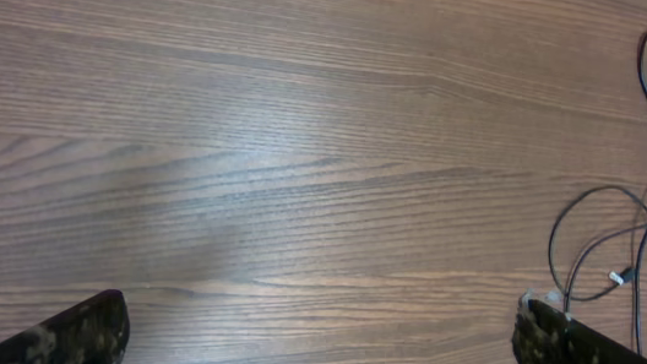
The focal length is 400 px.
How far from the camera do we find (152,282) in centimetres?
35.0

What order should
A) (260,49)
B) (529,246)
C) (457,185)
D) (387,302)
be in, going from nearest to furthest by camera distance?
(260,49) → (387,302) → (457,185) → (529,246)

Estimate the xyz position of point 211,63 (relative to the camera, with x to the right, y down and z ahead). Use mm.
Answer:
(-106, -112, 374)

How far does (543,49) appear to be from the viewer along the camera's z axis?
51.4 centimetres

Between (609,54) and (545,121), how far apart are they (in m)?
0.17

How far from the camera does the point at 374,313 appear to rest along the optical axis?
0.42 metres

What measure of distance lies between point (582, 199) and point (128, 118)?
552 millimetres

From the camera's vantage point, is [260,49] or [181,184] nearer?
[181,184]

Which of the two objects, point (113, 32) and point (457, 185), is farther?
point (457, 185)

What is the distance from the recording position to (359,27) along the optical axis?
16.80 inches

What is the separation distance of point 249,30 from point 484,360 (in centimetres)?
44.8

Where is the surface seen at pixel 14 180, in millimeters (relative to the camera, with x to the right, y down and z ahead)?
(-249, -1, 320)

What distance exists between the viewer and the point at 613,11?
0.56 meters

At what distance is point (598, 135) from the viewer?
540mm

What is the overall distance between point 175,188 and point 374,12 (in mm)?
279

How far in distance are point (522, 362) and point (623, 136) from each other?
1.996 ft

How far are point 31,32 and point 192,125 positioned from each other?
148 mm

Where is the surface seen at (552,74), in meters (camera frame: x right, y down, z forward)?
(0.301, -0.142, 0.517)

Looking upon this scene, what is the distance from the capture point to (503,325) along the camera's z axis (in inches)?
18.59

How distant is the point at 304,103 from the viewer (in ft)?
1.32

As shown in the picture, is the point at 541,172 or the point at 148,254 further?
the point at 541,172

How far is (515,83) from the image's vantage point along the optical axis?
495mm

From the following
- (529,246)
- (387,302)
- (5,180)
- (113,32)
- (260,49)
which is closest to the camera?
(5,180)
